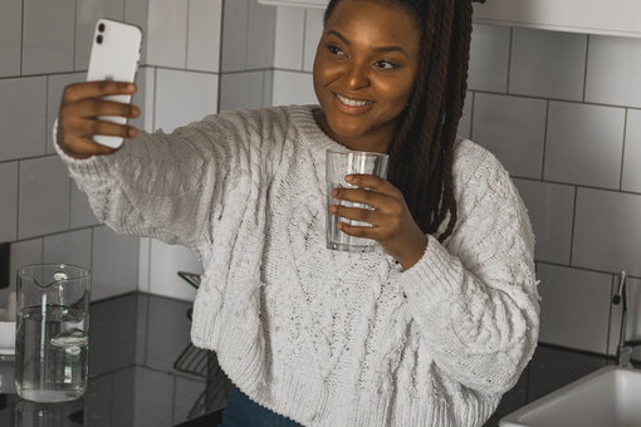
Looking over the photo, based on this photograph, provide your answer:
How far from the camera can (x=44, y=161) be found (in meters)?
2.39

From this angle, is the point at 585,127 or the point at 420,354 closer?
the point at 420,354

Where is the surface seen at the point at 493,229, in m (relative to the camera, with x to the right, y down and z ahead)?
(0.23, 0.02, 1.79)

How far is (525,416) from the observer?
6.69ft

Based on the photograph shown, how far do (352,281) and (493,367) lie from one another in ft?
0.73

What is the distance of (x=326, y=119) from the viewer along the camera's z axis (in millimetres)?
1912

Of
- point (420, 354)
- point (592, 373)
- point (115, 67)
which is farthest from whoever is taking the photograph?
point (592, 373)

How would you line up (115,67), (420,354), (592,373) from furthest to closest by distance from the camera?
(592,373), (420,354), (115,67)

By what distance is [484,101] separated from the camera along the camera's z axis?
8.12 feet

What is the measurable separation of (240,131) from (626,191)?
86 cm

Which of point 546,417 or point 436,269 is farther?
point 546,417

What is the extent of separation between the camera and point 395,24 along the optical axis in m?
1.77

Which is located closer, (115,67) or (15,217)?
(115,67)

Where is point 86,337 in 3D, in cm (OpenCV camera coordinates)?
(-36, 19, 202)

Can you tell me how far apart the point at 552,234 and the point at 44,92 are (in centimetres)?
96

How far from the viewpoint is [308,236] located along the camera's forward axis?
5.97 feet

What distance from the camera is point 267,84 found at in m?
2.67

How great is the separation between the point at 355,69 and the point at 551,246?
2.69 ft

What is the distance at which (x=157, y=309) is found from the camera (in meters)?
2.56

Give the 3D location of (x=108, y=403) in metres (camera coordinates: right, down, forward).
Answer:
(-0.32, 0.29, 1.99)

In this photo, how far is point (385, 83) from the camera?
1.77 metres

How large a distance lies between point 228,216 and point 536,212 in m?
0.83

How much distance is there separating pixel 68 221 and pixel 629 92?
1.05 m
